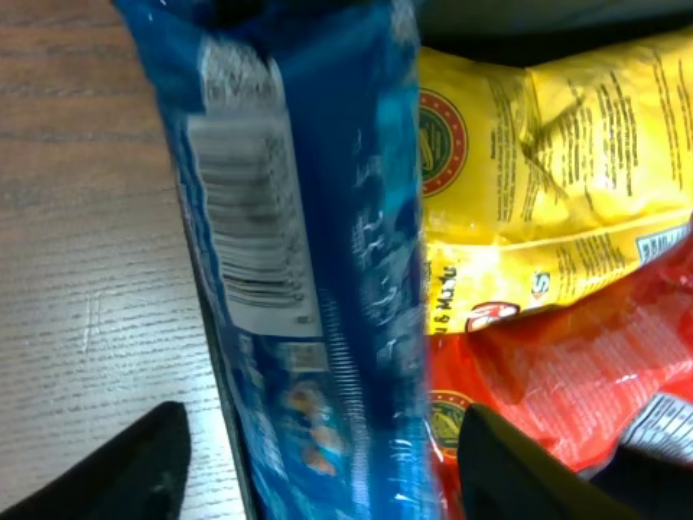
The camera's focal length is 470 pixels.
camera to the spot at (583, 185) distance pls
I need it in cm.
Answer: ~14.8 centimetres.
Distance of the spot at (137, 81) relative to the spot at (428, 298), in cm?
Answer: ~11.9 centimetres.
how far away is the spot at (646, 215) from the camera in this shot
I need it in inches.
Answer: ~6.0 inches.
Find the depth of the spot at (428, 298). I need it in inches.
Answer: ~5.8 inches.
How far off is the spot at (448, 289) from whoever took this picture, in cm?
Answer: ~14.5 centimetres.
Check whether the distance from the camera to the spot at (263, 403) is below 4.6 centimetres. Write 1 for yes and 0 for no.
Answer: 0
